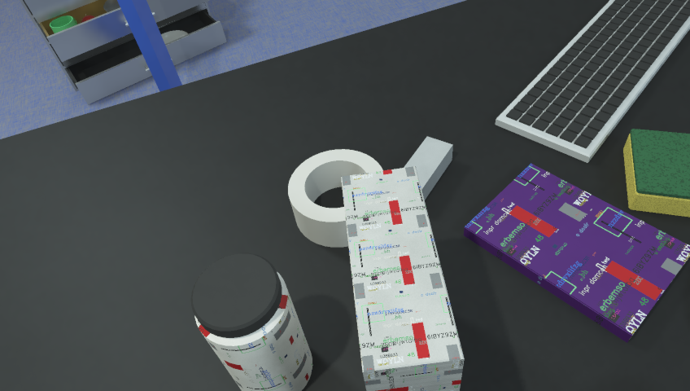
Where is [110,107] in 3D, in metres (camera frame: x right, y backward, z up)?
(-0.383, -0.837, 0.143)

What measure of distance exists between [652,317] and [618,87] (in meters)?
0.34

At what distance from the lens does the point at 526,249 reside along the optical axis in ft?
1.81

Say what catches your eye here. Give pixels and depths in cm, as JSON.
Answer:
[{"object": "box", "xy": [399, 286], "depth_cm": 33.6}, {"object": "keyboard", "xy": [598, 76], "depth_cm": 72.8}, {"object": "book", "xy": [579, 248], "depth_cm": 54.6}]

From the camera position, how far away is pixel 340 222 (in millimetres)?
567

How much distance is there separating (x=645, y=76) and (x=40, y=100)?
2.18m

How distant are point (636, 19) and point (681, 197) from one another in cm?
38.7

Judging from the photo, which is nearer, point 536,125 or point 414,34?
point 536,125

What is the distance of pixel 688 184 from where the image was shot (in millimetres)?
562

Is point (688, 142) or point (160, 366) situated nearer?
point (160, 366)

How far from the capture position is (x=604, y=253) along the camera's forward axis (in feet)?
1.77

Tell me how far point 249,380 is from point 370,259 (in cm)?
17.4

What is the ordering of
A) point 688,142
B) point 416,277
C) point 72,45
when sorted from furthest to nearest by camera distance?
point 72,45 → point 688,142 → point 416,277

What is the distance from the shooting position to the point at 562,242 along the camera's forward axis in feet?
1.82

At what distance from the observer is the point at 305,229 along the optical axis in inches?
23.68

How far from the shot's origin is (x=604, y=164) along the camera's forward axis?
64.1cm

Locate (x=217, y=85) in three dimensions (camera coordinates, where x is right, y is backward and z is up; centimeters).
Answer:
(-21.0, -84.5, 18.0)

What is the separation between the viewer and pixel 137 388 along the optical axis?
0.52 meters
